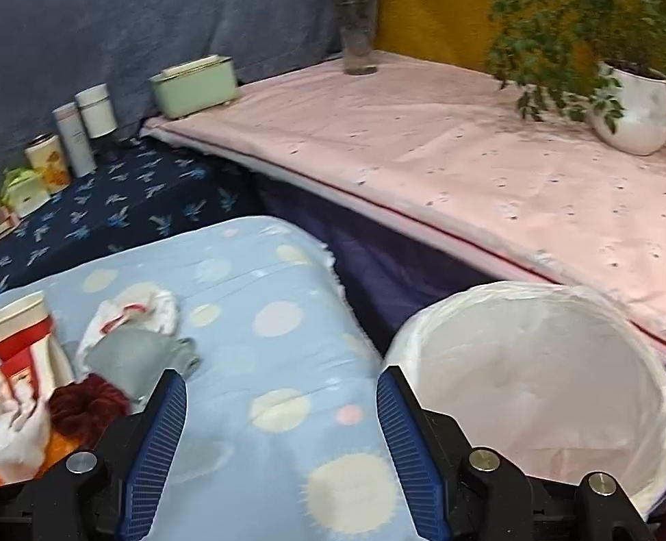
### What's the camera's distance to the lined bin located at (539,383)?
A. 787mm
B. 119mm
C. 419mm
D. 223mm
C.

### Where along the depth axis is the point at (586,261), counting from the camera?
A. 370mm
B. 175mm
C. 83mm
A.

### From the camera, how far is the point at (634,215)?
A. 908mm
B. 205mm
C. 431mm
C.

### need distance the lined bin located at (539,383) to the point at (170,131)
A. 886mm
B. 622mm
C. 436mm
A.

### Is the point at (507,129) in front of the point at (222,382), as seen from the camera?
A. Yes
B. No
B.

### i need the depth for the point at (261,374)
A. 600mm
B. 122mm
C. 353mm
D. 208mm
C.

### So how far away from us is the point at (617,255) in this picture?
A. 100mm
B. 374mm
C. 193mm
B.

